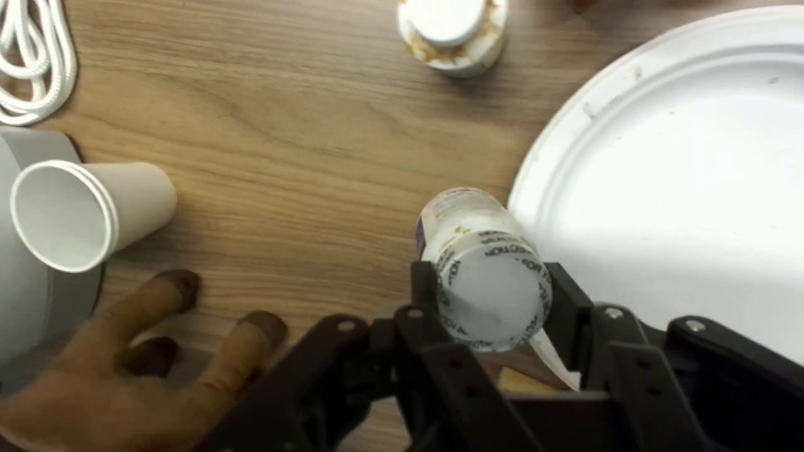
Operator: Not the length, the width: how wide is the white bottle at column 495, row 289 in mm?
Robot: around 33 mm
